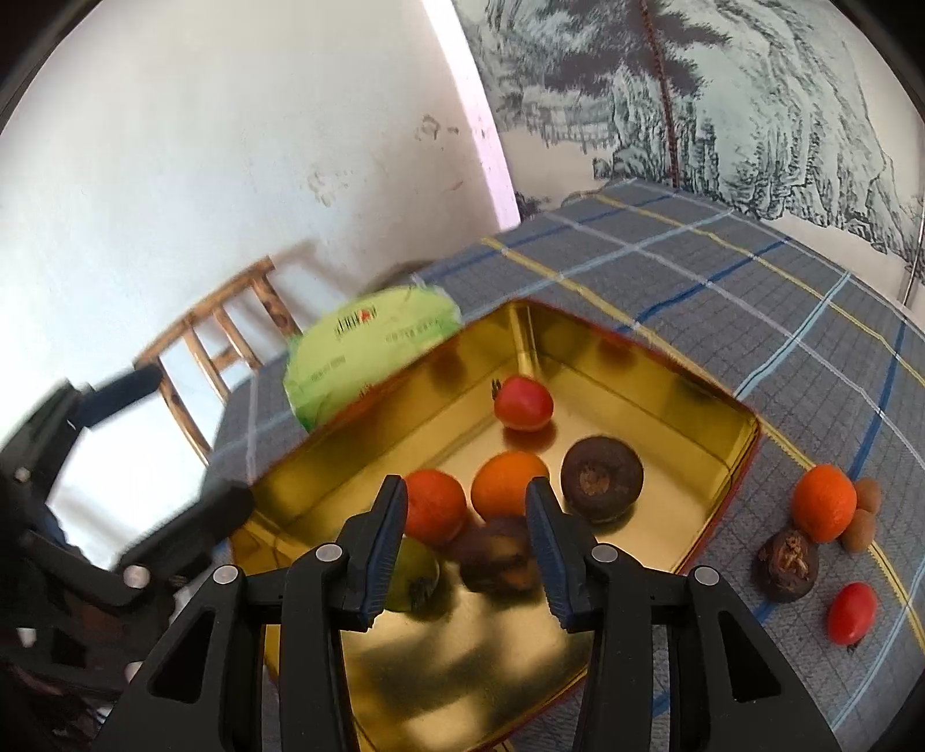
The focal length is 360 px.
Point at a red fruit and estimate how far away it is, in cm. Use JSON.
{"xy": [524, 405], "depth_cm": 19.7}
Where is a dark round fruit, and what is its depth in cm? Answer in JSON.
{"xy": [602, 478], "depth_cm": 15.3}
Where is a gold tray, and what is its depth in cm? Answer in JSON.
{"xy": [636, 371], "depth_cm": 18.3}
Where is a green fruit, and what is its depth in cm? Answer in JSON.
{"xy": [414, 576], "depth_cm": 13.9}
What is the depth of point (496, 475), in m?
0.164
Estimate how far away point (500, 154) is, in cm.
81.8
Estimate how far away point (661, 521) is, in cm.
15.2
